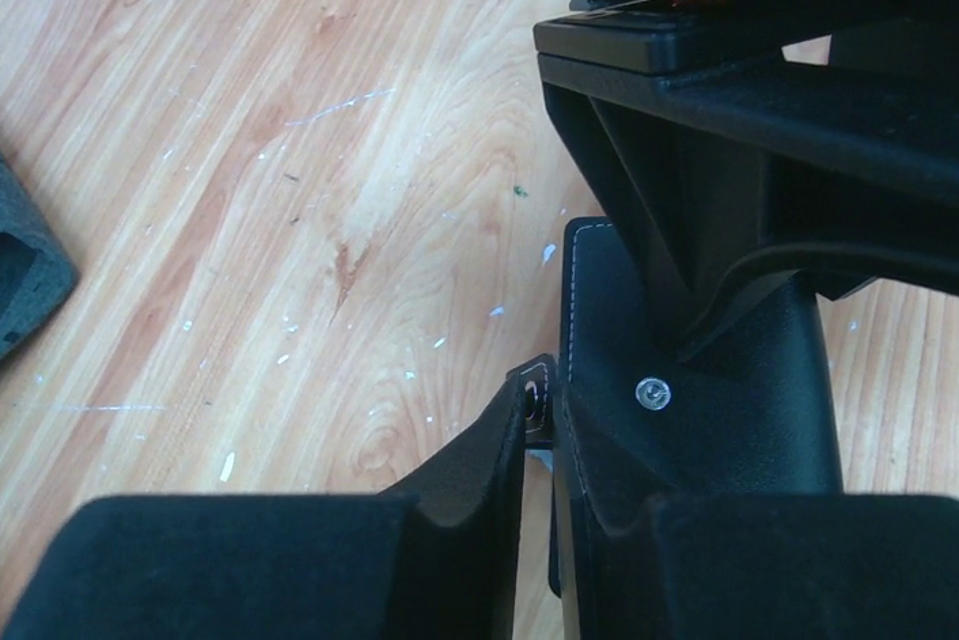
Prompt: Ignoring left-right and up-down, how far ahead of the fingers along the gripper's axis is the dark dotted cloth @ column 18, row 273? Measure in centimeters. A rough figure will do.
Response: 7 cm.

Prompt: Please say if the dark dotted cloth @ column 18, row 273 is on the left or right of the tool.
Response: Left.

